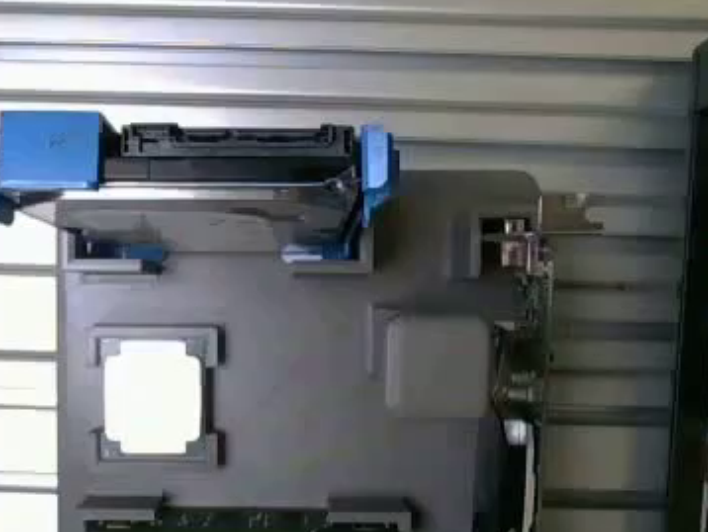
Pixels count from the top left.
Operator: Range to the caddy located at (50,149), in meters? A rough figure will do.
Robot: 0.19
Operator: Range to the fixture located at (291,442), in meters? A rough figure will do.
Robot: 0.35
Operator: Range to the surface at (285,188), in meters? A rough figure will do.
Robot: 0.20
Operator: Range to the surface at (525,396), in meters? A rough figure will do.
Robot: 0.29
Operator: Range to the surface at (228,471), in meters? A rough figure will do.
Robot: 0.34
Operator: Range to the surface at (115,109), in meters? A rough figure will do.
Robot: 0.36
